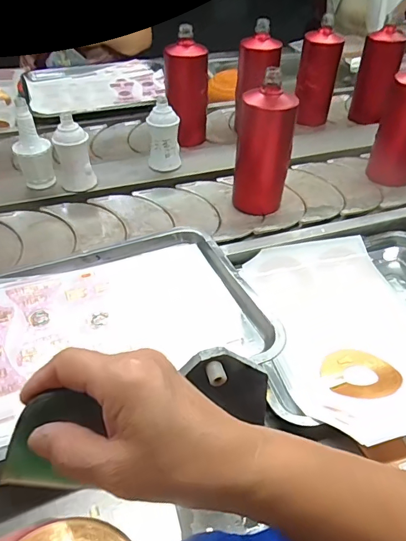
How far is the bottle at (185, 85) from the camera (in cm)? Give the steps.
Endpoints: (185, 23), (185, 147)
Actual span ≈ 24.7 cm
Span in the image = 147 − 23 = 124 px
Focal length ≈ 430 px
Depth = focal length × actual span / span in the image = 430 × 24.7 / 124 = 85.7 cm
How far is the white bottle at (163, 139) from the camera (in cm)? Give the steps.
Endpoints: (161, 95), (165, 172)
Actual span ≈ 13.7 cm
Span in the image = √((165 − 161)² + (172 − 95)²) = 77 px
Depth = focal length × actual span / span in the image = 430 × 13.7 / 77 = 76.5 cm
